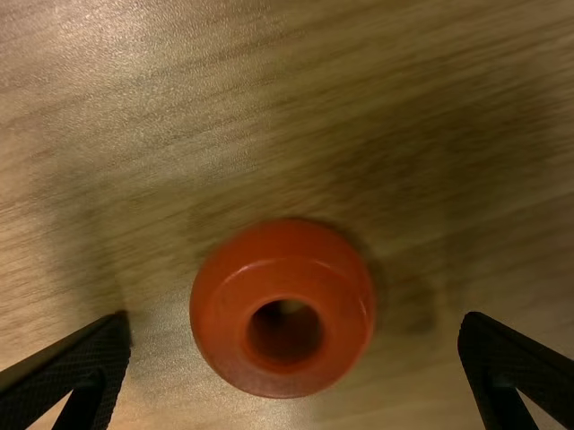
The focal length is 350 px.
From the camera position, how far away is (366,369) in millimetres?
104

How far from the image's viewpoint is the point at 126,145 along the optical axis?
79 mm

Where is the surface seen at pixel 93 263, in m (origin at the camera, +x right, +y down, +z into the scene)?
(-0.049, 0.013, 0.088)

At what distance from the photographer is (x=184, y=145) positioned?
8.0 cm

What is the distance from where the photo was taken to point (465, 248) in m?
0.093

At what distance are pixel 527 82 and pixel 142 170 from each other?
0.091 m

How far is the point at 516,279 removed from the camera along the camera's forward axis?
97mm

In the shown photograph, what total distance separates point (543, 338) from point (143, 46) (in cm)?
13.3

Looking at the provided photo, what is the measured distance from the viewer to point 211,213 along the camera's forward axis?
8.6 centimetres

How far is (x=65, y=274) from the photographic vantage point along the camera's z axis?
8.8 centimetres

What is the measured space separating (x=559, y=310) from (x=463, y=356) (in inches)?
1.75

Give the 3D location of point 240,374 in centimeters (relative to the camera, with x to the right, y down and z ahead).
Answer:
(-1.1, 3.6, 7.8)

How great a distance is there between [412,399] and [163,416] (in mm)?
77

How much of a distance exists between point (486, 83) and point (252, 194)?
0.197ft

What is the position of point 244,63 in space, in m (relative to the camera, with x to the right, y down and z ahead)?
(-0.010, -0.032, 0.075)

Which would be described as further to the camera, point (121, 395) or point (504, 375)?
point (121, 395)

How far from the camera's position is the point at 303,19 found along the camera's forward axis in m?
0.073

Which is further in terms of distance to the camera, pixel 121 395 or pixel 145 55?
pixel 121 395

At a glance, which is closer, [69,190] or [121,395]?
[69,190]

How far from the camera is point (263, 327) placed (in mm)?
86

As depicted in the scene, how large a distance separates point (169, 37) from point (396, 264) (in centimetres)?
7.6
